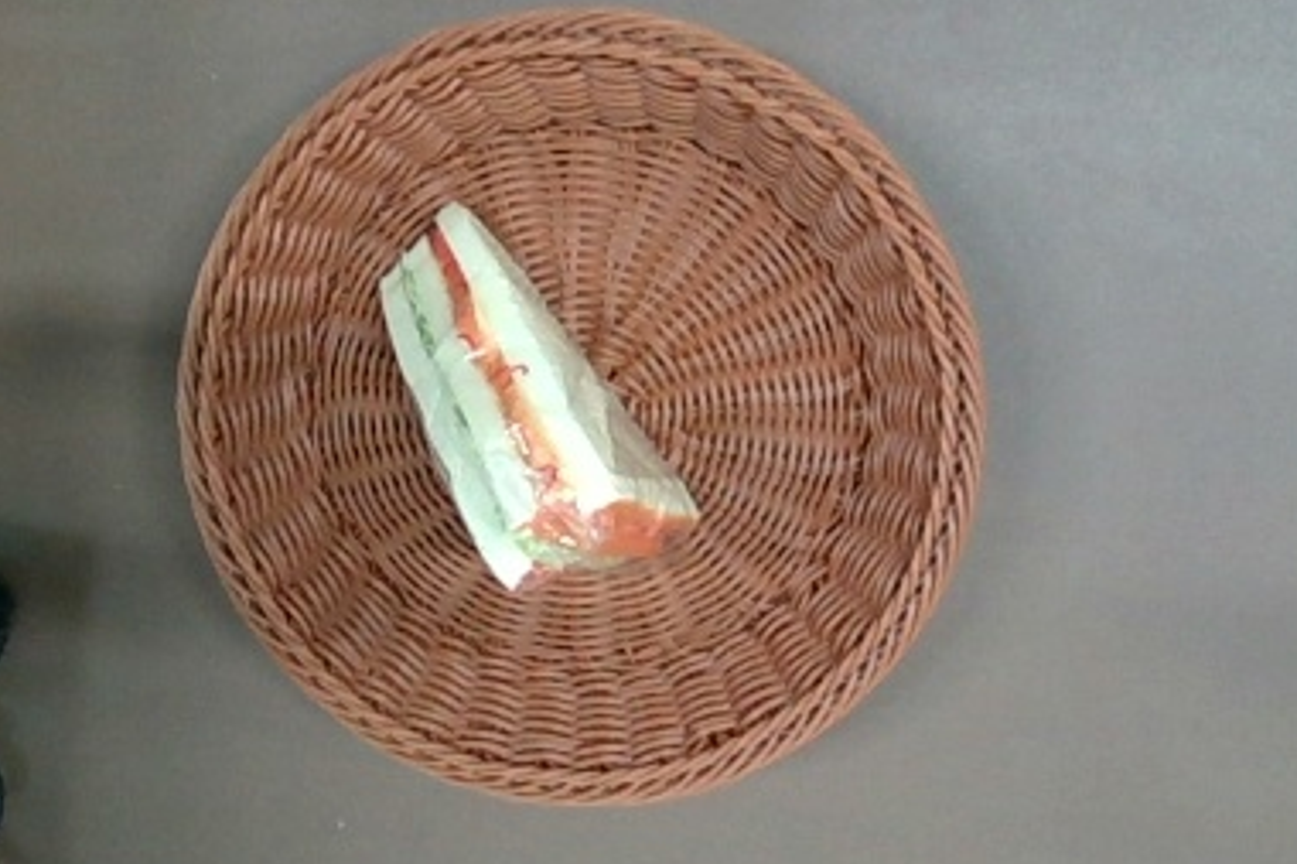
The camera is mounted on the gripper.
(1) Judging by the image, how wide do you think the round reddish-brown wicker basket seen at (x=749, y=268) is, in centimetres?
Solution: about 29.3 centimetres
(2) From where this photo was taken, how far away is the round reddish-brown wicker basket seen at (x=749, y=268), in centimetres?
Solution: about 50.8 centimetres
